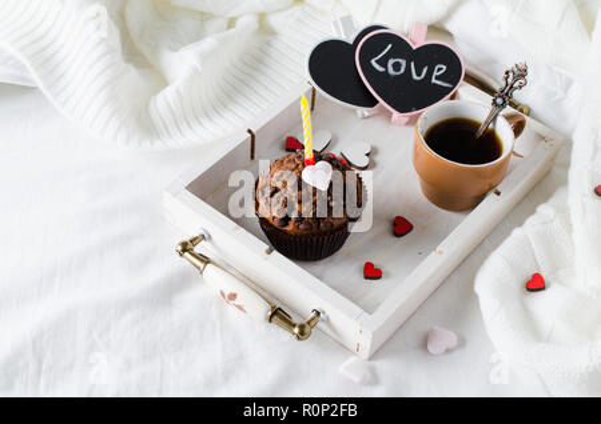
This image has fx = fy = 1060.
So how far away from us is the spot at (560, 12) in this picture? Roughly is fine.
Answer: 78 centimetres
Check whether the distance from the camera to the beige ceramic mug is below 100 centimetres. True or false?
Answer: true
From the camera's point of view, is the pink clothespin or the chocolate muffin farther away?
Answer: the pink clothespin
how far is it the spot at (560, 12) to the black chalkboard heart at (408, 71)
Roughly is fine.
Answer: 12 centimetres
